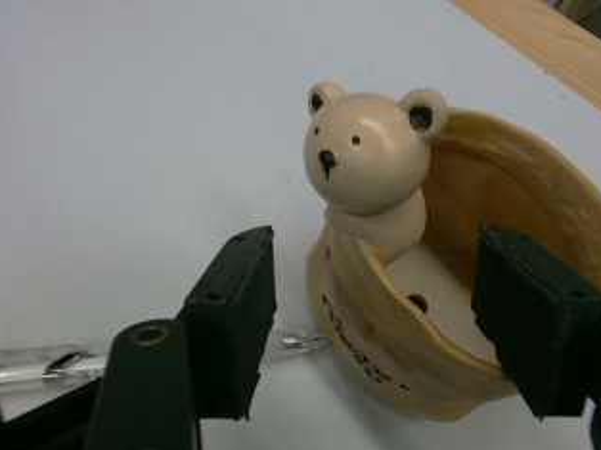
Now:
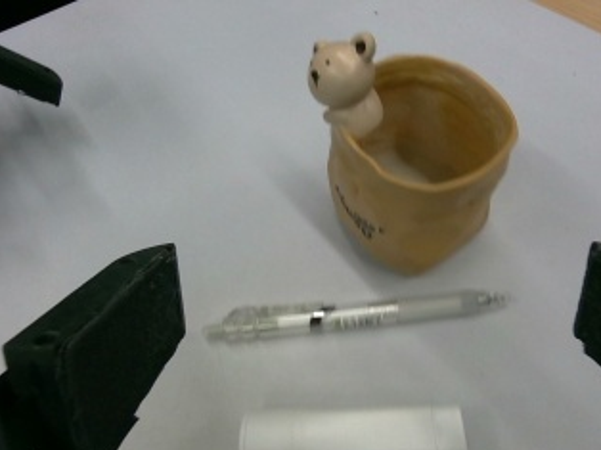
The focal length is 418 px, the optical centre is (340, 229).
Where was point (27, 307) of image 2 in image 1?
out of view
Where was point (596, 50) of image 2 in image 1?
[485, 49]
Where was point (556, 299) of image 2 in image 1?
hidden
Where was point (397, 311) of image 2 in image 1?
hidden
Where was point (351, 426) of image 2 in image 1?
out of view
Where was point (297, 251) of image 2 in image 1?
[63, 267]
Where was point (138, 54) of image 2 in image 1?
out of view
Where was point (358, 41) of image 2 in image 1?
moved
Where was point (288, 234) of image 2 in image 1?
[57, 242]
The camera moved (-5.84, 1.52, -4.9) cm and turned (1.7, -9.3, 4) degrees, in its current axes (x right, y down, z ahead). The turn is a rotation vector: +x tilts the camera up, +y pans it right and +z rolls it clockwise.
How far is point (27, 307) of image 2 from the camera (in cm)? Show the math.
Match in image 1: out of view, so can't triangulate
Depth by eye ~ 22.9 cm
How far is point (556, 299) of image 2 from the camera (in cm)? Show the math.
Match in image 1: hidden, so can't triangulate
Depth by eye ~ 20.4 cm
